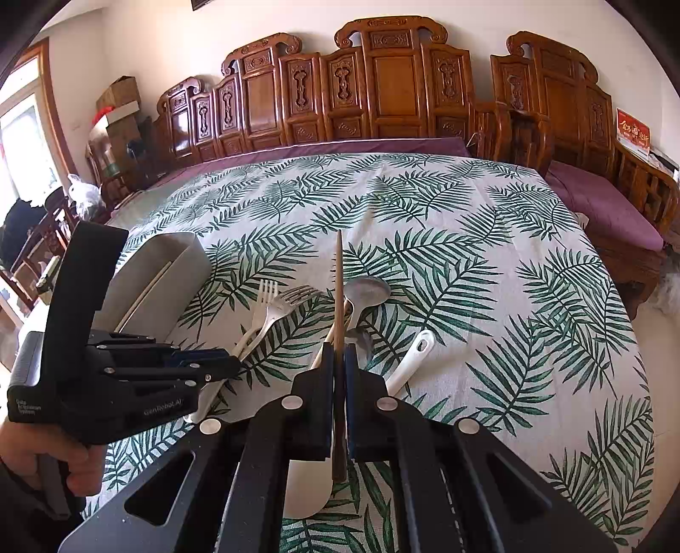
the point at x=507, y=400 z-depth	6 in
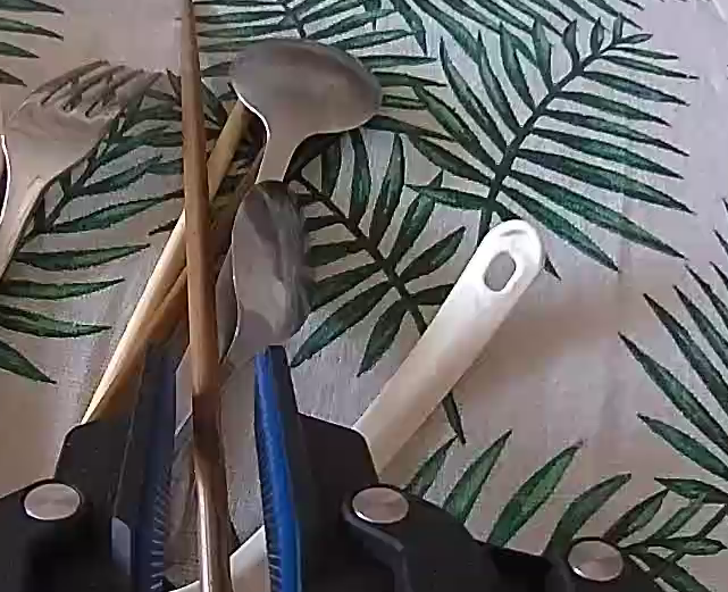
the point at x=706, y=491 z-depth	6 in
